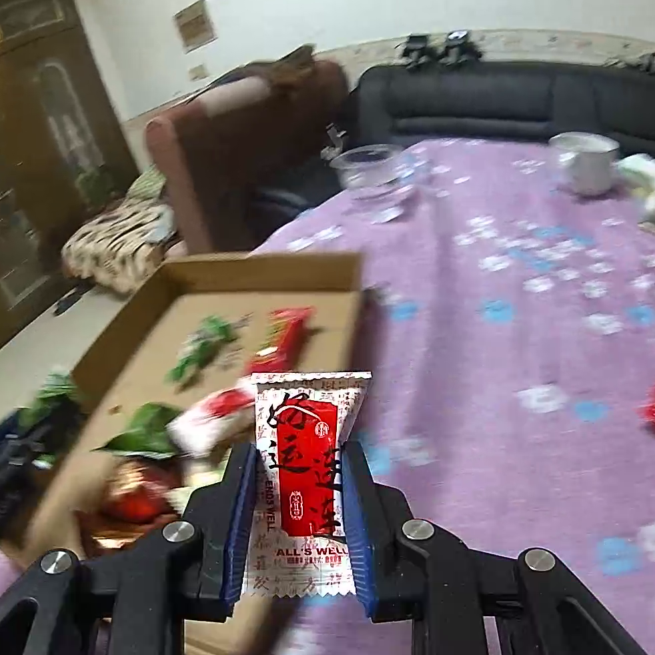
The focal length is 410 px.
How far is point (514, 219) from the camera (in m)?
0.38
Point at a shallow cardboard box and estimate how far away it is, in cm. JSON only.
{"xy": [121, 371], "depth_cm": 33.2}
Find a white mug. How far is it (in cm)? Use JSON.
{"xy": [584, 157], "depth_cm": 34.8}
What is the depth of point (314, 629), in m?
0.15
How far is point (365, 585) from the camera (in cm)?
7.0
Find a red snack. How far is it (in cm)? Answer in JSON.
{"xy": [277, 355], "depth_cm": 27.9}
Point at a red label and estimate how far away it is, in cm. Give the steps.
Pixel: (307, 425)
Edge pixels: (276, 466), (336, 465)
Apparent span = sqrt((336 - 276)^2 + (466 - 465)^2) = 60 px
Physical span: about 1.7 cm
Distance = focal length * physical span / apparent span = 410 * 1.7 / 60 = 11.6 cm
